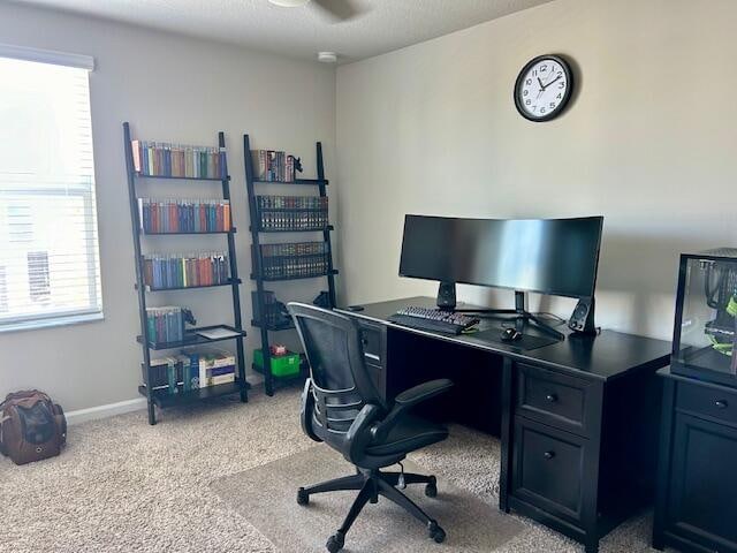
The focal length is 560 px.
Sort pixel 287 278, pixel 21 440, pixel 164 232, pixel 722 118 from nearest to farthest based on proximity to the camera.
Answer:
1. pixel 722 118
2. pixel 21 440
3. pixel 164 232
4. pixel 287 278

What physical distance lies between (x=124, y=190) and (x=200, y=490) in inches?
74.1

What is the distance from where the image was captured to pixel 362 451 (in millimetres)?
2121

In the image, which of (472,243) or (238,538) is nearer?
(238,538)

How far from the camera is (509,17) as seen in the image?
3.12 meters

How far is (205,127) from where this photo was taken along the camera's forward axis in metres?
3.74

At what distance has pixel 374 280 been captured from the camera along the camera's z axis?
4.17 meters

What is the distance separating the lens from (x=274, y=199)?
3963 millimetres

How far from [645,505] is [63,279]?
10.8ft

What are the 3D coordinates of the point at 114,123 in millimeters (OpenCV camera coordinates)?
(-1525, -917, 3393)

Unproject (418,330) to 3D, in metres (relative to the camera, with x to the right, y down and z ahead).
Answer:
(0.25, 0.27, 2.80)

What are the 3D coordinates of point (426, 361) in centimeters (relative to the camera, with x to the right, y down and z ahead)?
(33, 48, 320)

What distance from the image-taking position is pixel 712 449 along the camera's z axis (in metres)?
2.02

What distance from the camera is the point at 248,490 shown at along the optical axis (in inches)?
103

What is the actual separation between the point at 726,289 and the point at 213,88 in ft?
10.4

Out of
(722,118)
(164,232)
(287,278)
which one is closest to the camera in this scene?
(722,118)

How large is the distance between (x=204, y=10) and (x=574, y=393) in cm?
269

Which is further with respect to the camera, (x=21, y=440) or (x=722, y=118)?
(x=21, y=440)

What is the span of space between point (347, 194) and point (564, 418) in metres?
2.62

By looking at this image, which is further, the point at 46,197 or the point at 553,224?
the point at 46,197

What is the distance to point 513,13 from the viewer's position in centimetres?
308

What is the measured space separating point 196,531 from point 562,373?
1.58 metres

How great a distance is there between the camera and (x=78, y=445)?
3086 millimetres
